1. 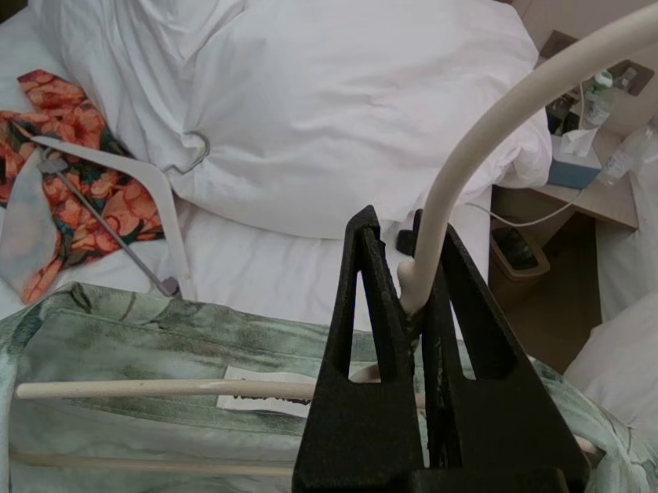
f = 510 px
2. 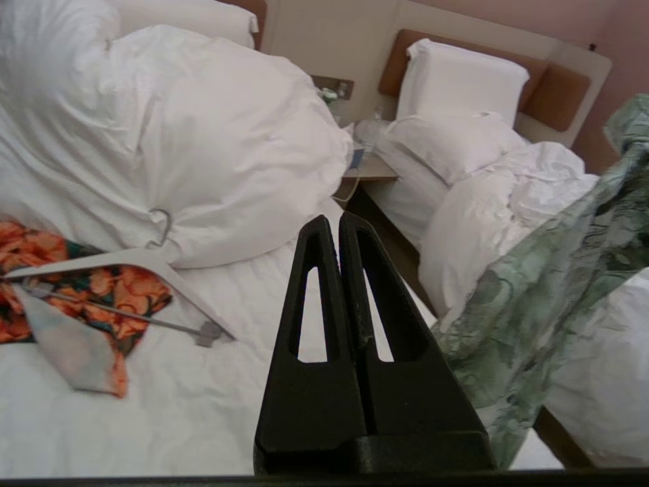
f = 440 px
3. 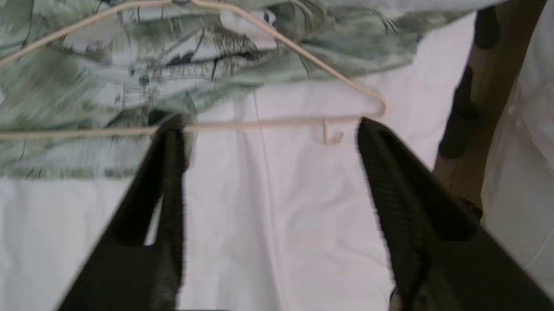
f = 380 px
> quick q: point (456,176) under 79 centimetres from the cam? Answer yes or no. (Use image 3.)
No.
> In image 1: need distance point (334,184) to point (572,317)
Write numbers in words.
One hundred sixteen centimetres.
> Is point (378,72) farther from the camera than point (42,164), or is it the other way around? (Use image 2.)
Point (378,72).
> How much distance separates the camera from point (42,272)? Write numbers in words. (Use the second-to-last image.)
Seventy-nine centimetres.
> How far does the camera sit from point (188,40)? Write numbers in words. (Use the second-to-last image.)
One hundred two centimetres.
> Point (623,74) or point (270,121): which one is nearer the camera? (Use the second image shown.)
Point (270,121).
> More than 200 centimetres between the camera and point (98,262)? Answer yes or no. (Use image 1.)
No.
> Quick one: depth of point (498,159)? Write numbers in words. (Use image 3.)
Eighty-six centimetres.
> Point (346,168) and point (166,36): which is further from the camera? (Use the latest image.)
Point (346,168).
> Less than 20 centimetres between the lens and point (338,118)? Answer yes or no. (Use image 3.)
No.
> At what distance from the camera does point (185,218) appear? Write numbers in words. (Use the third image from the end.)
Ninety-six centimetres.
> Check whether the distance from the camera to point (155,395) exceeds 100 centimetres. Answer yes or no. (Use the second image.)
No.
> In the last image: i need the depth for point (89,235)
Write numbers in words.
Thirty-two centimetres.
